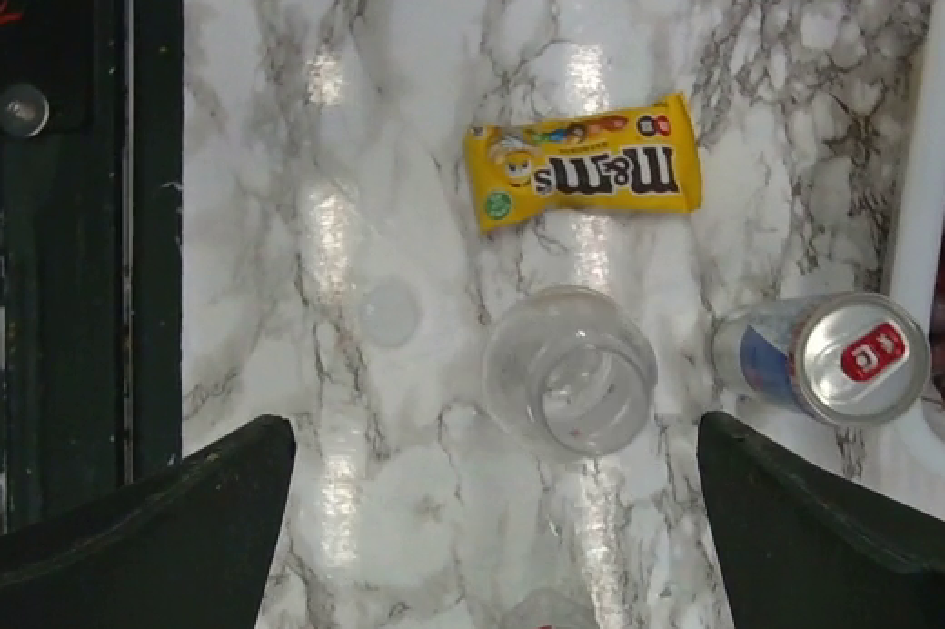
Q1. Suppose a robot must pull the yellow candy bag at 631,159, not push it, so it lines up with the image centre. Which side of the yellow candy bag at 631,159 should the gripper hold, right or left?
A1. Left.

Q2. If a crop mistakenly cut the part of the yellow candy bag at 631,159 out of the photo, which half was removed, left or right?
A2. Right.

